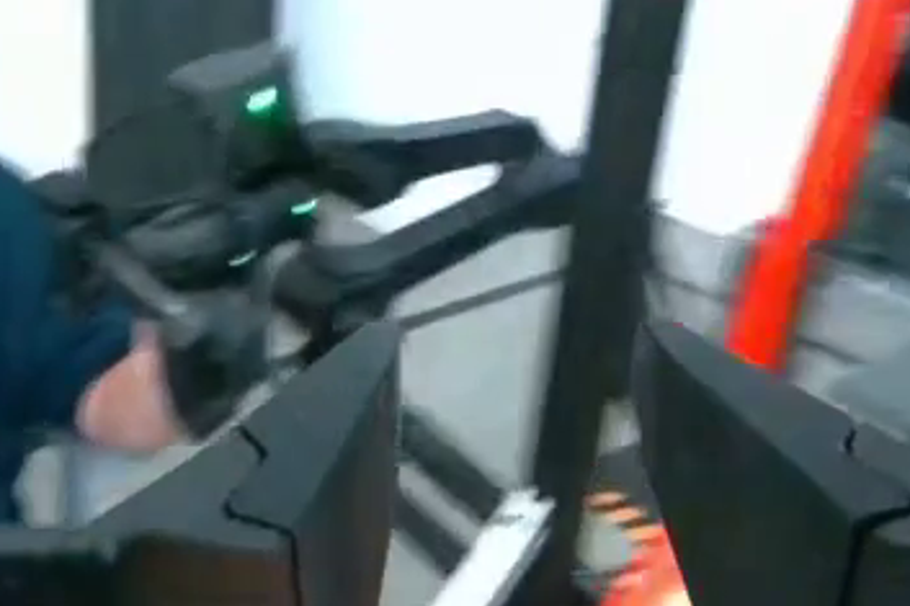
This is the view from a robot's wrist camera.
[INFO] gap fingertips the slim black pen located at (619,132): 27.6 cm.
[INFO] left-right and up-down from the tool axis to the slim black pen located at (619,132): Right by 6.1 cm and down by 4.3 cm.
